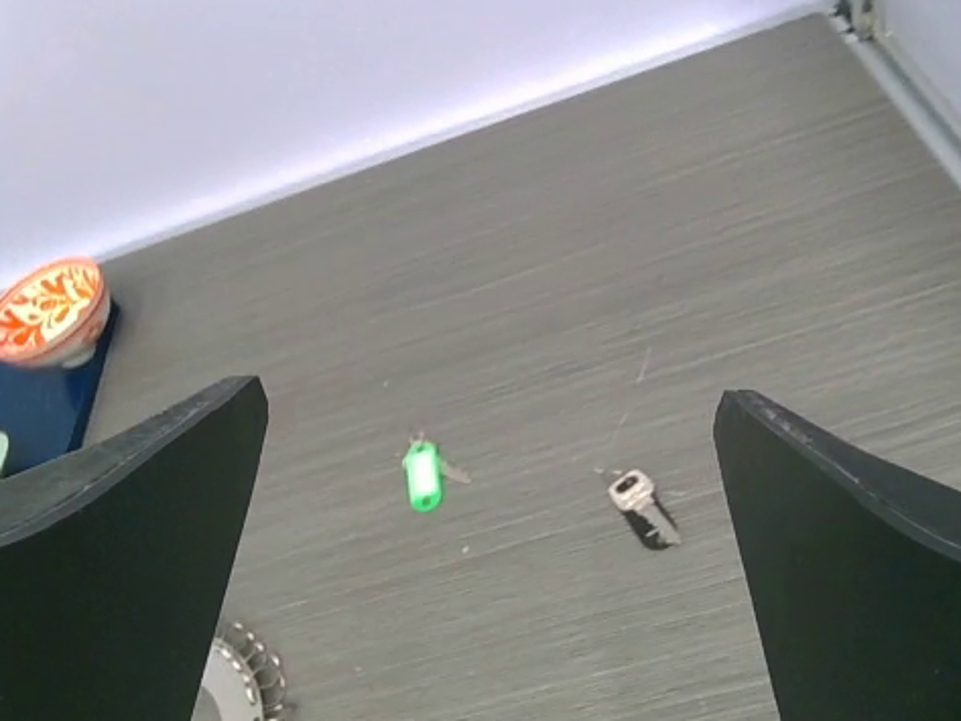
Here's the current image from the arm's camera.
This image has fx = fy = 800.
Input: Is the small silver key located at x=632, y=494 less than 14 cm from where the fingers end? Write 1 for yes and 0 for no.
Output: 0
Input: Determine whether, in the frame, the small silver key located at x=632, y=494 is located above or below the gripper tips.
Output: below
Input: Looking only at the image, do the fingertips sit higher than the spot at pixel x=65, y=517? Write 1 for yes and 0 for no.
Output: 1
